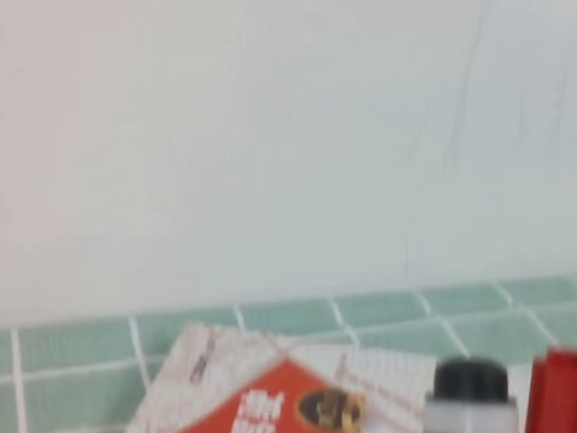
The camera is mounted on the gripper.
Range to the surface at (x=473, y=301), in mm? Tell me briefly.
Relative to the camera, the surface at (x=473, y=301) sits at a depth of 473 mm.
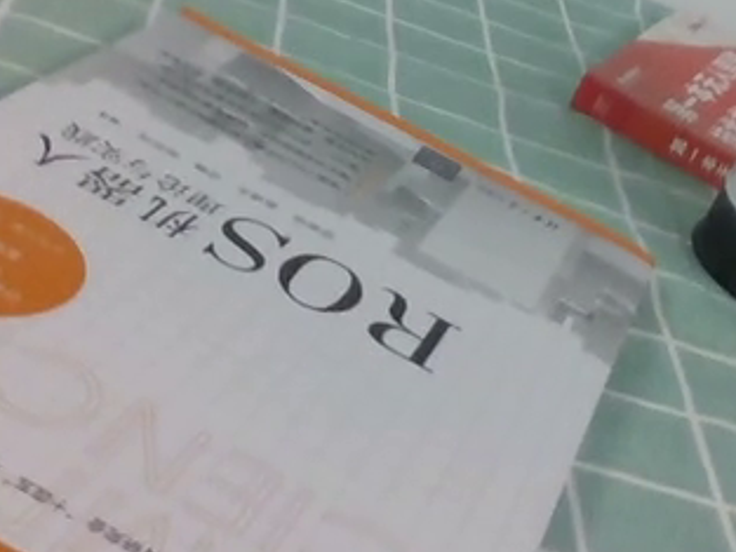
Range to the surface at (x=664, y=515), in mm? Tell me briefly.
Relative to the camera, the surface at (x=664, y=515) sits at a depth of 390 mm.
